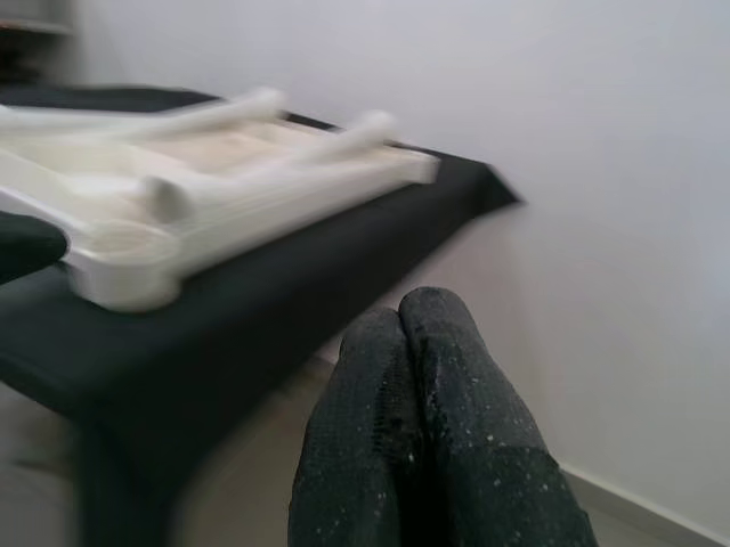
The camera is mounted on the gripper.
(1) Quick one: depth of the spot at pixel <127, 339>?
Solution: I'd say 0.251 m.
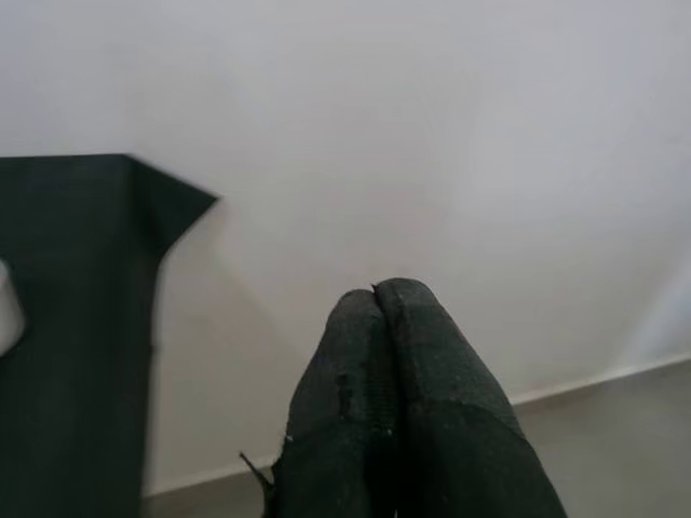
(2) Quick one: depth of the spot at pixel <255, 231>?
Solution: I'd say 0.501 m.
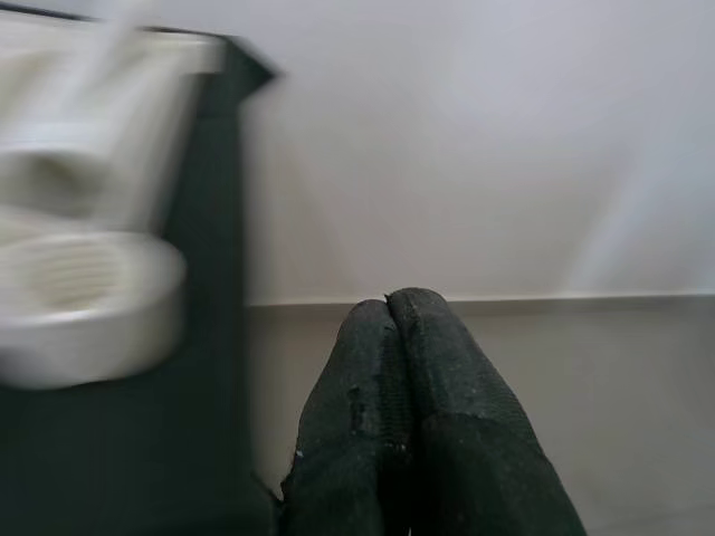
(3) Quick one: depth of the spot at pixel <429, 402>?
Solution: I'd say 0.065 m.
